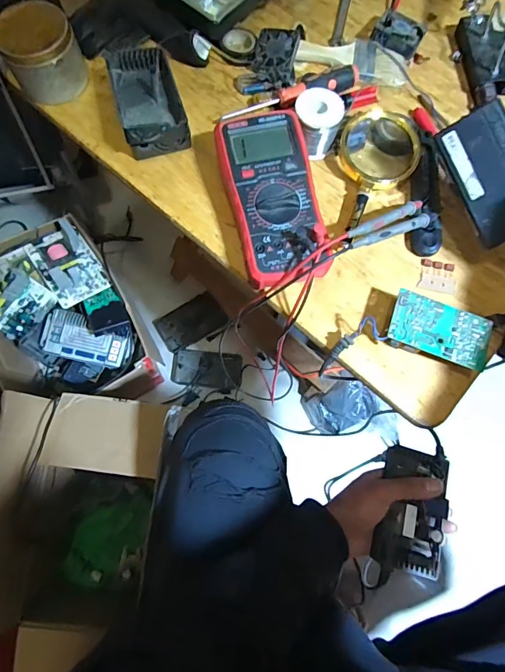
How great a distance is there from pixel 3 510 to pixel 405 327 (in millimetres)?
538

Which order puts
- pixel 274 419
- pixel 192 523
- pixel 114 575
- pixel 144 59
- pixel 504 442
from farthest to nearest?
pixel 504 442 → pixel 274 419 → pixel 114 575 → pixel 144 59 → pixel 192 523

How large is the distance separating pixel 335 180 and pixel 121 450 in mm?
470

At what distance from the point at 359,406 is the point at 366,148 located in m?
0.531

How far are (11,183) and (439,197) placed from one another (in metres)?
0.854

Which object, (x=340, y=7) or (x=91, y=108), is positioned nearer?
(x=91, y=108)

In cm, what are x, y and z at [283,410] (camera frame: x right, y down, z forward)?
(7.3, 17.3, 94.1)

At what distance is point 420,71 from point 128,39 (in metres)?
0.377

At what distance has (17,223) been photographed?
1046 mm

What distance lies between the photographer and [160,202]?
0.459 meters

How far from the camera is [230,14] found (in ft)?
1.637

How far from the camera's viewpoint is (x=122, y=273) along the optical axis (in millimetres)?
1018

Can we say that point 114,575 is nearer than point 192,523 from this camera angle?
No

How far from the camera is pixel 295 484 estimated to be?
30.01 inches

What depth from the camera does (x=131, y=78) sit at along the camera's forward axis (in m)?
0.470

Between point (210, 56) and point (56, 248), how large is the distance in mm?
461

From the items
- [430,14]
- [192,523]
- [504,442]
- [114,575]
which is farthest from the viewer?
[504,442]

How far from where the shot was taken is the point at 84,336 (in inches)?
31.11

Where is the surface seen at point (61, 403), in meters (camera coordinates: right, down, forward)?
(-0.301, 0.107, 0.637)

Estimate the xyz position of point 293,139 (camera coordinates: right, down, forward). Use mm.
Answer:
(43, -207, 425)

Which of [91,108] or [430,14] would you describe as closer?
[91,108]

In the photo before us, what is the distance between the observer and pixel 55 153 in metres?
0.796

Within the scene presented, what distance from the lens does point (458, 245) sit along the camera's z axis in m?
0.449
